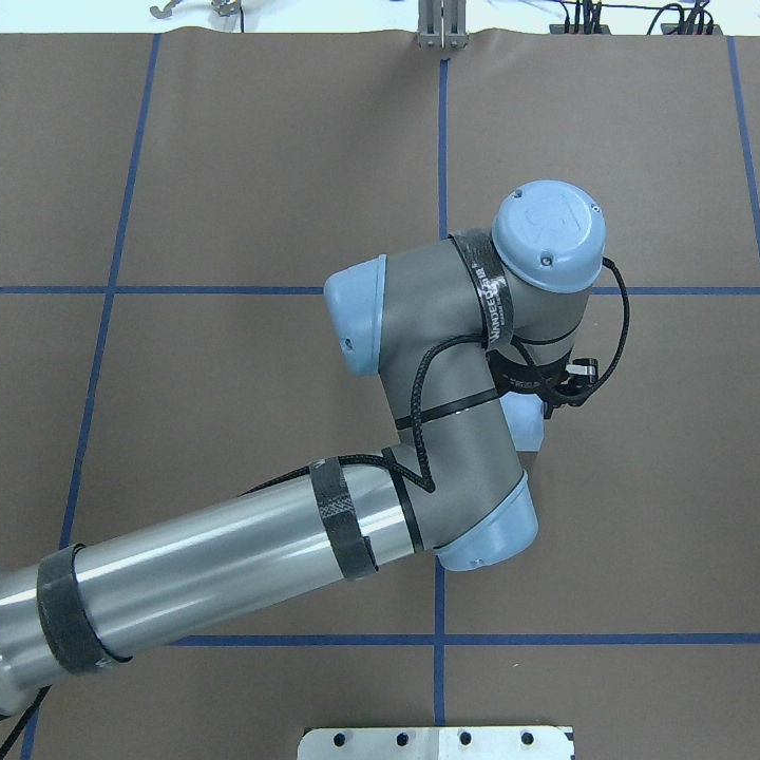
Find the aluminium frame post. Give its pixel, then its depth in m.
(441, 24), 0.990 m
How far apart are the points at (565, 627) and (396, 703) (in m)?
0.19
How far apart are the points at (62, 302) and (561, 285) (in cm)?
67.4
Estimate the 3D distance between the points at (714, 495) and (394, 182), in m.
0.55
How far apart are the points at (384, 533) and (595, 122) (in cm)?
71.5
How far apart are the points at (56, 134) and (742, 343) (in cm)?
92.0
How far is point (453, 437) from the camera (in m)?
0.49
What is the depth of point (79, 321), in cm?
88.3
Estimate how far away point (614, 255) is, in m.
0.92
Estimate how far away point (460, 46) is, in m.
1.03
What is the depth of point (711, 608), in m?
0.77
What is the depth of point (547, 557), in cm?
78.8
